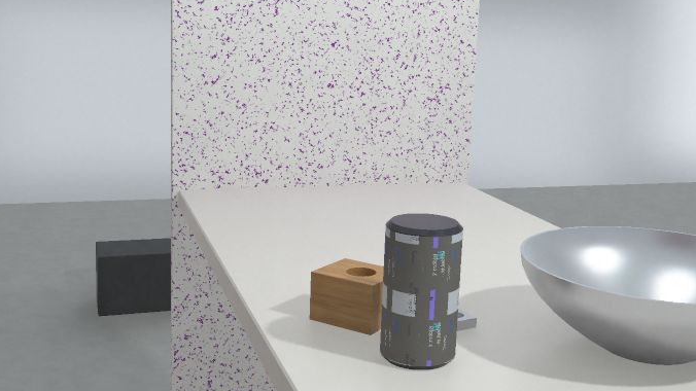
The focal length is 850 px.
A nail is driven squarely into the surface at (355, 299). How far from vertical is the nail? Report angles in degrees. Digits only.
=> 90
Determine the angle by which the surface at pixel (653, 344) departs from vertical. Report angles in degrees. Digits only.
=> 47
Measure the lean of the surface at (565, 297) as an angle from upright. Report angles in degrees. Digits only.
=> 25
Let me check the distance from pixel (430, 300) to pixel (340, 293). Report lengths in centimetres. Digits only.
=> 12.8
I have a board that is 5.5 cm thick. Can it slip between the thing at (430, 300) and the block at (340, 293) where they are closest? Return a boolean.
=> False
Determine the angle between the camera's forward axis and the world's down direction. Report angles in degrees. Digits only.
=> 78
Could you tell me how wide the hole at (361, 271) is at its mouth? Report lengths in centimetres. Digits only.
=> 2.9
